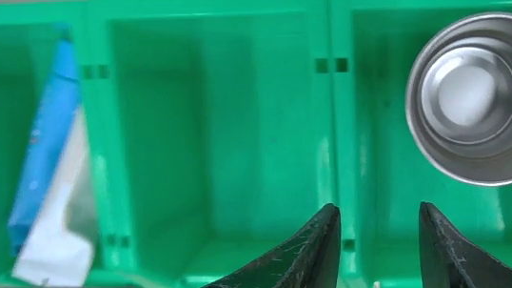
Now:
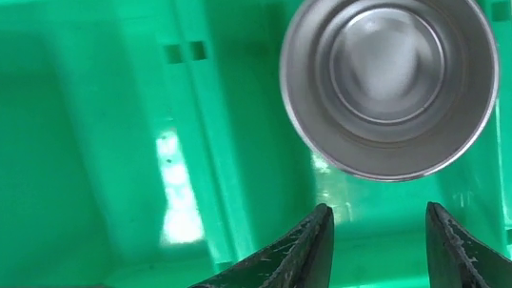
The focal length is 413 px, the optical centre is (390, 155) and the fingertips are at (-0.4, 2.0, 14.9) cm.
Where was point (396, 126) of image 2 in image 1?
[472, 146]
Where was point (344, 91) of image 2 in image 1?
[437, 112]
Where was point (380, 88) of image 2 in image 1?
[460, 114]
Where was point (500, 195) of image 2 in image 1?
out of view
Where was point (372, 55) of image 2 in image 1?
[456, 87]
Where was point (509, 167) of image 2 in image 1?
out of view
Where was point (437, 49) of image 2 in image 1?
out of view
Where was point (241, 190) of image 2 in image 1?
[354, 184]
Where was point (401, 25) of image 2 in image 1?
[485, 63]
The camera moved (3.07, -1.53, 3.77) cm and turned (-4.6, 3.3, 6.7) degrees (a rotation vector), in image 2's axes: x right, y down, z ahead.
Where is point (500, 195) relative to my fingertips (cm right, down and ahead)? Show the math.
In image 1: out of view, so can't triangulate
Depth ≈ 16.7 cm
Right of the camera = (x - centre x) * depth / focal length = (500 - 390) * 16.7 / 413 = 4.4 cm
Down from the camera = (y - centre y) * depth / focal length = (195 - 155) * 16.7 / 413 = 1.6 cm
Offset = (right, down, depth) - fingertips = (4.4, 1.6, 16.7) - (-0.4, 2.0, 14.9) = (4.8, -0.4, 1.8) cm
Between the fingers? maybe
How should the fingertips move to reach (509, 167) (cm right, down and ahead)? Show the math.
In image 1: out of view, so can't triangulate
Depth ≈ 16.3 cm
Right of the camera = (x - centre x) * depth / focal length = (509 - 390) * 16.3 / 413 = 4.7 cm
Down from the camera = (y - centre y) * depth / focal length = (167 - 155) * 16.3 / 413 = 0.5 cm
Offset = (right, down, depth) - fingertips = (4.7, 0.5, 16.3) - (-0.4, 2.0, 14.9) = (5.1, -1.5, 1.4) cm
Between the fingers? no
